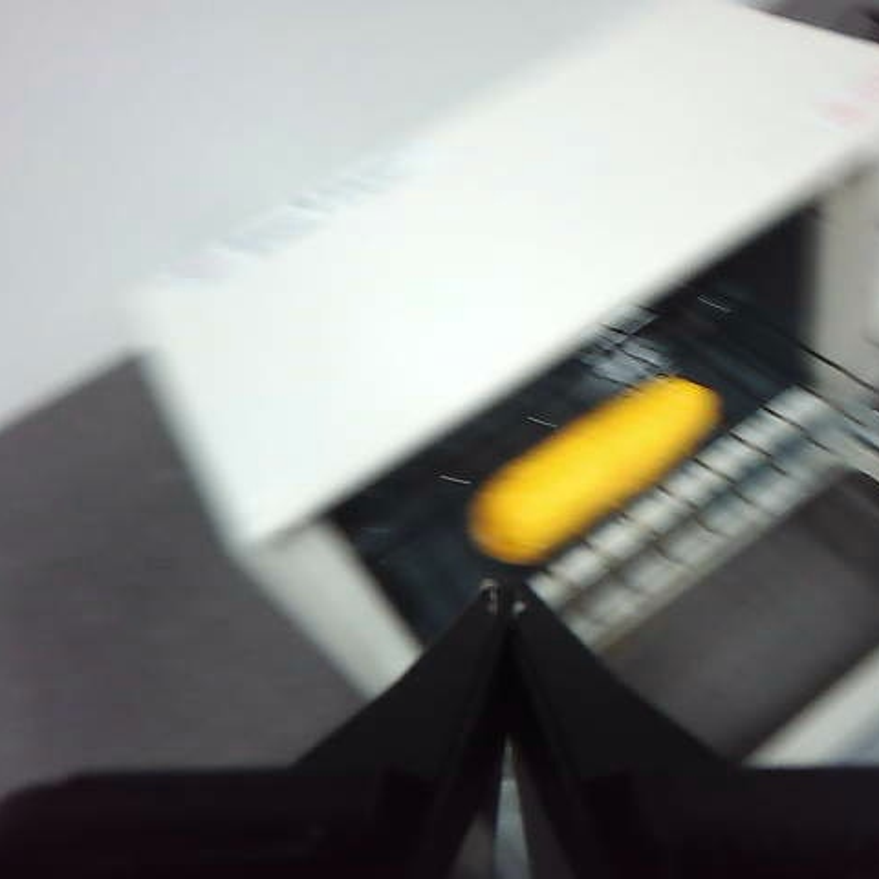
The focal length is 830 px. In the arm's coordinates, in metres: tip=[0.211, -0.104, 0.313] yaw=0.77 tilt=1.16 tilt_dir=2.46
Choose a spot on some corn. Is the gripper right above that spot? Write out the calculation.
Corn: at (594, 469)
Going straight down, the gripper lands: below the image
Error right in the image ≈ -0.010 m
Error up in the image ≈ 0.199 m
Image right, in the arm's axes = (cos(yaw), sin(yaw)) = (cos(0.77), sin(0.77)) = (0.718, 0.696)
Image up, in the arm's axes = (-sin(yaw), cos(yaw)) = (-0.696, 0.718)
Move = error right × image right + error up × image up = -0.010 × (0.718, 0.696) + 0.199 × (-0.696, 0.718) = (-0.146, 0.136) m
Goal = tip + move = (0.211, -0.104) + (-0.146, 0.136) = (0.065, 0.032) m
Distance to move = √((-0.146)² + 0.136²) = 0.200 m
Lined up (within 0.02 m)? 0.200 ≥ 0.02, so no
